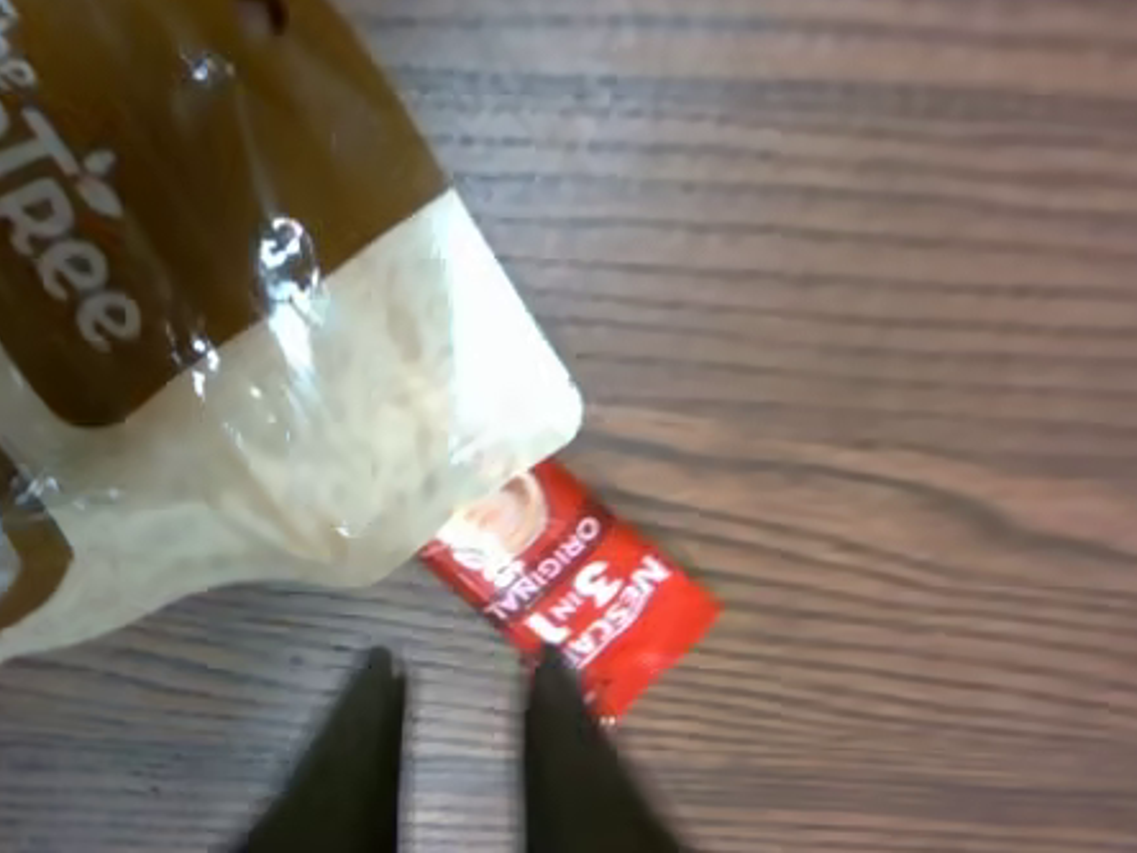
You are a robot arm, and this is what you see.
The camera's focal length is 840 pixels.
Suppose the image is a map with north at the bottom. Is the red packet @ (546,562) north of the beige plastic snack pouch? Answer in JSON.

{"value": "yes"}

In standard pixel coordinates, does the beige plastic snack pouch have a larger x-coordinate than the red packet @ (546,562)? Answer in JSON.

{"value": "no"}

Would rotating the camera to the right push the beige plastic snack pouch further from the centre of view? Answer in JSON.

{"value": "yes"}

